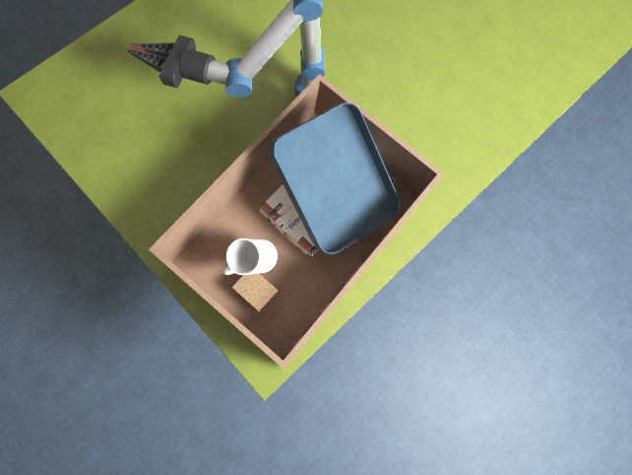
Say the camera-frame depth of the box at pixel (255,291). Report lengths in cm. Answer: ~122 centimeters
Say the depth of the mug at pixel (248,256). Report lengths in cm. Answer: ~123 centimeters
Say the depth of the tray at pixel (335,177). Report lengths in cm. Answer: ~122 centimeters
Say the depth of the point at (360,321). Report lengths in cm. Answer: ~194 centimeters
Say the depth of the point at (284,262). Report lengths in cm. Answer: ~129 centimeters
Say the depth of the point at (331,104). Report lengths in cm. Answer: ~130 centimeters
